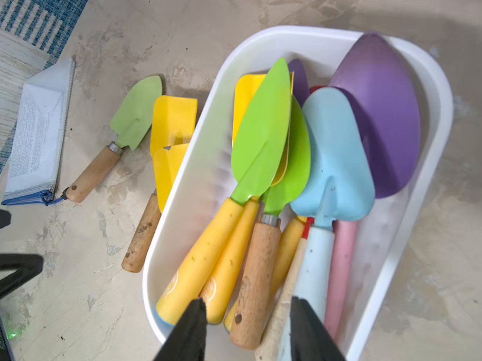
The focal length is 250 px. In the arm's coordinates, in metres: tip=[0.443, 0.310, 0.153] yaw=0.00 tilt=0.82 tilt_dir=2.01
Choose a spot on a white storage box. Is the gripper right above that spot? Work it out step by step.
White storage box: at (204, 185)
Spot straight below the gripper: (297, 285)
Gap right in the picture ≈ -0.084 m
Gap up in the picture ≈ 0.072 m
Picture right, in the arm's axes = (cos(yaw), sin(yaw)) = (cos(0.00), sin(0.00)) = (1.000, 0.000)
Picture up, in the arm's axes = (-sin(yaw), cos(yaw)) = (0.000, 1.000)
Move = gap right × picture right + gap up × picture up = -0.084 × (1.000, 0.000) + 0.072 × (0.000, 1.000) = (-0.084, 0.072) m
Goal = tip + move = (0.443, 0.310) + (-0.084, 0.072) = (0.359, 0.382) m
Length of the move = √((-0.084)² + 0.072²) = 0.111 m
Lined up (within 0.02 m)? 0.111 ≥ 0.02, so no
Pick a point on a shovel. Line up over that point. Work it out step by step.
Shovel: at (338, 194)
Spot straight below the gripper: (297, 285)
Gap right in the picture ≈ 0.029 m
Gap up in the picture ≈ 0.057 m
Picture right, in the arm's axes = (cos(yaw), sin(yaw)) = (cos(0.00), sin(0.00)) = (1.000, 0.000)
Picture up, in the arm's axes = (-sin(yaw), cos(yaw)) = (0.000, 1.000)
Move = gap right × picture right + gap up × picture up = 0.029 × (1.000, 0.000) + 0.057 × (0.000, 1.000) = (0.029, 0.057) m
Goal = tip + move = (0.443, 0.310) + (0.029, 0.057) = (0.472, 0.367) m
Length of the move = √(0.029² + 0.057²) = 0.064 m
Already lined up (within 0.02 m)? 0.064 ≥ 0.02, so no
